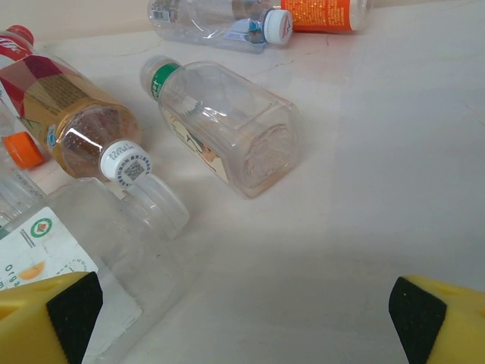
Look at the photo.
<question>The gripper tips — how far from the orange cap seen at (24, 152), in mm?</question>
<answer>250 millimetres</answer>
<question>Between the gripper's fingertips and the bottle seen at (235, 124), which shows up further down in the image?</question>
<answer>The gripper's fingertips</answer>
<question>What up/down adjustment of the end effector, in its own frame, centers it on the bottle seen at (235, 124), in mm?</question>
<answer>Up 23 millimetres</answer>
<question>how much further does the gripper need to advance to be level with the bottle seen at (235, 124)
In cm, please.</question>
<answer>10.5 centimetres</answer>
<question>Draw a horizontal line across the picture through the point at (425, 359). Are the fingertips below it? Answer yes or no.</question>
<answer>No</answer>
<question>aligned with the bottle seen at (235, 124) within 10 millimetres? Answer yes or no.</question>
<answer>No</answer>
